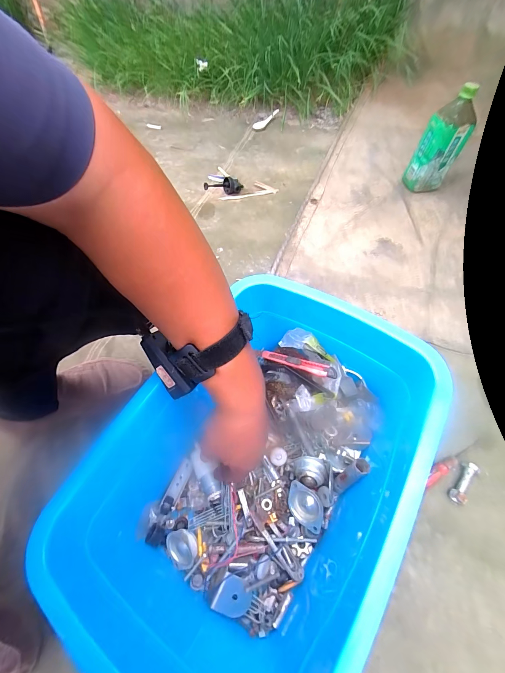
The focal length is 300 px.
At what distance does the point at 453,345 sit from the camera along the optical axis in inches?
21.83

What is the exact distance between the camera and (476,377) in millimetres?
514

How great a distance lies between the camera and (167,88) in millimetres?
1058

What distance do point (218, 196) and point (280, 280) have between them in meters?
0.54

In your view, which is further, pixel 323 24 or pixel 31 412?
pixel 323 24

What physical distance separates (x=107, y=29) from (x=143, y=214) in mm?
1642

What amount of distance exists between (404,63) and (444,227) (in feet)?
2.14

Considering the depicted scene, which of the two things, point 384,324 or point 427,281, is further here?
point 427,281

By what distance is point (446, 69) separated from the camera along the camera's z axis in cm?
113.2

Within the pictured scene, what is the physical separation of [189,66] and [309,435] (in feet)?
3.75

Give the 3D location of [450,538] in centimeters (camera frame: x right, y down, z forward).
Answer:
(27.4, 28.0, 41.3)

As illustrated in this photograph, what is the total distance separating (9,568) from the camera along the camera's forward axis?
42.4 centimetres

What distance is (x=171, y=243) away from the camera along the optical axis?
8.16 inches

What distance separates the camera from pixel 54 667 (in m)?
0.37

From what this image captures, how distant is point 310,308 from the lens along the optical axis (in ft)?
1.28

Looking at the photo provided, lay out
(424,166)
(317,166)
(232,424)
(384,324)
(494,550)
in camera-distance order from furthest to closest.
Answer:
(317,166)
(424,166)
(494,550)
(384,324)
(232,424)

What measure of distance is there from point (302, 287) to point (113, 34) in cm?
155.1

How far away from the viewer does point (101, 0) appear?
1.23m

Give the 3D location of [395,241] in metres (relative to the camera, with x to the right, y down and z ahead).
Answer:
(0.332, -0.221, 0.691)

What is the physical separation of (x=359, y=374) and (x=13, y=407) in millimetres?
517

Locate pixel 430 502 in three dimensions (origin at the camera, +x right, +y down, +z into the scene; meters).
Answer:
(0.261, 0.244, 0.439)

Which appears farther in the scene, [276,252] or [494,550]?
[276,252]

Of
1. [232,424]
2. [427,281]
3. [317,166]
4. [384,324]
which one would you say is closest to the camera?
[232,424]
